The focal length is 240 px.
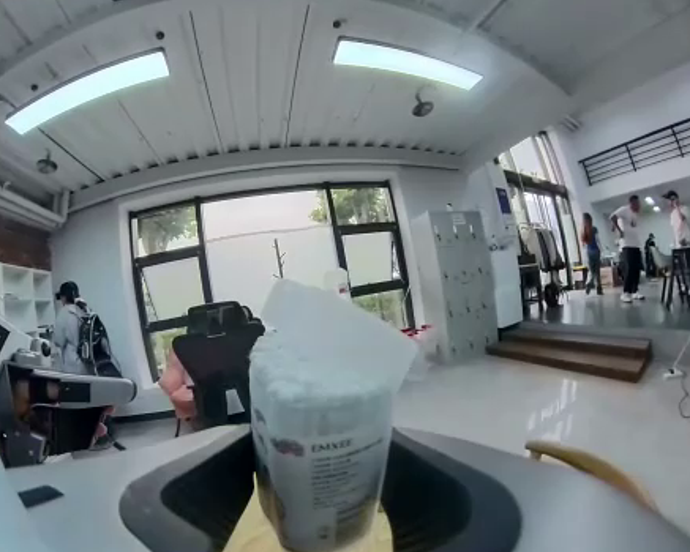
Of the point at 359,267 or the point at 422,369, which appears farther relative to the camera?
the point at 359,267

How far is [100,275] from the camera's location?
1957 millimetres

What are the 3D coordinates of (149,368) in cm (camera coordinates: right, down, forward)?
(-238.5, 107.5, 218.8)

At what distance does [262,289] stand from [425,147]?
2.996 meters

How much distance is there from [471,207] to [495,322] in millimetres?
1797

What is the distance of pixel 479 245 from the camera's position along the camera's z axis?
292.3 cm

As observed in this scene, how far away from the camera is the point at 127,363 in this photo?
6.328 ft

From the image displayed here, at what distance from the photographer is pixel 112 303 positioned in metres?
1.977

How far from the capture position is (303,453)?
0.176 ft

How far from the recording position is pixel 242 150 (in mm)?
2555

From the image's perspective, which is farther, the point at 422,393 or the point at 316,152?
the point at 316,152

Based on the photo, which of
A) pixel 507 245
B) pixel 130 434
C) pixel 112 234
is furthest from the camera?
pixel 507 245

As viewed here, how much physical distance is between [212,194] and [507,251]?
4037mm

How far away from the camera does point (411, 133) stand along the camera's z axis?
9.458 ft

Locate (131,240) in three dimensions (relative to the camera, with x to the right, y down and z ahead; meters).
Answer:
(-2.655, -0.546, 2.340)

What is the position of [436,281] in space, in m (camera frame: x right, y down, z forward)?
(1.075, 0.050, 2.760)

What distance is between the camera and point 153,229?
8.222ft

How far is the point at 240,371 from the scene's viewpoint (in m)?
1.188

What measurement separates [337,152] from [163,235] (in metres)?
2.441

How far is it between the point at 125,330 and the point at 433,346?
3.673m

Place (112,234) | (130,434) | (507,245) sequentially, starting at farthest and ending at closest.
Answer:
1. (507,245)
2. (112,234)
3. (130,434)

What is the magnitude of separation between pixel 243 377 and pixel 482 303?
2847mm

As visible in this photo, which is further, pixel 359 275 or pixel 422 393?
pixel 359 275
